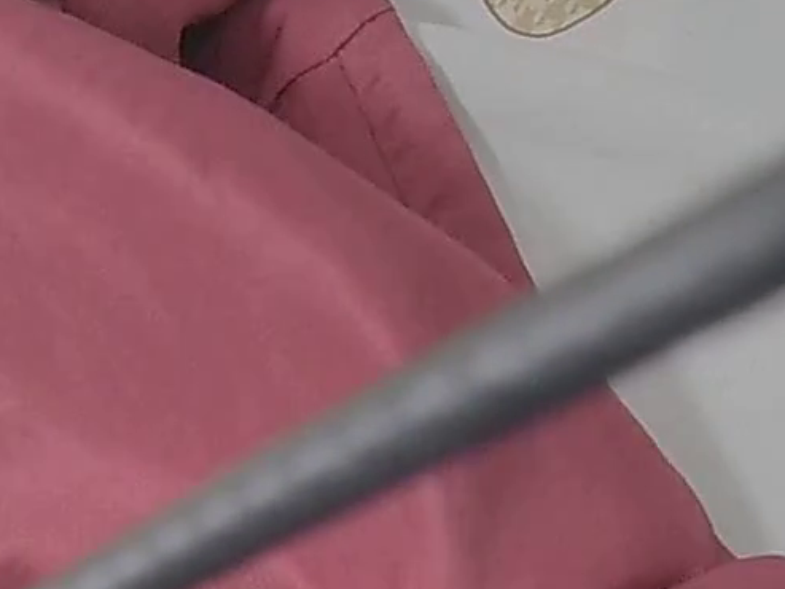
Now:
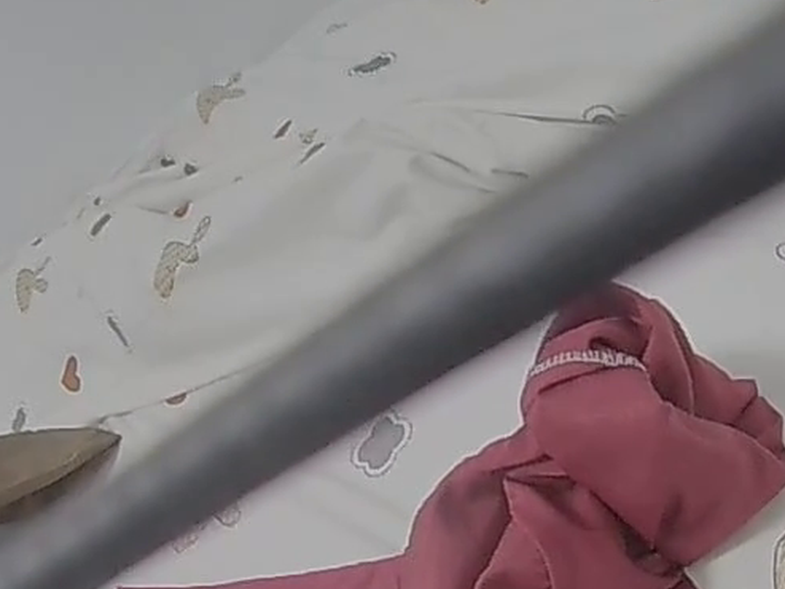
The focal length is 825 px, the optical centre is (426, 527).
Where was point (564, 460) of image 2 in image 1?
out of view
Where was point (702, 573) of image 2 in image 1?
out of view
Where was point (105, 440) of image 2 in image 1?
out of view
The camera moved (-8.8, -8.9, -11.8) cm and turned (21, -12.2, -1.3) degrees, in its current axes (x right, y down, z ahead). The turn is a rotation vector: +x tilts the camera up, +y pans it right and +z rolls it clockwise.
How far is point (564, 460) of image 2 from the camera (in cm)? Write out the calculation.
Same point in image 1: out of view, so can't triangulate
Estimated depth ≈ 31.2 cm
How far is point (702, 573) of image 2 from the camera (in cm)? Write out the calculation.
Same point in image 1: out of view, so can't triangulate
Estimated depth ≈ 33.1 cm
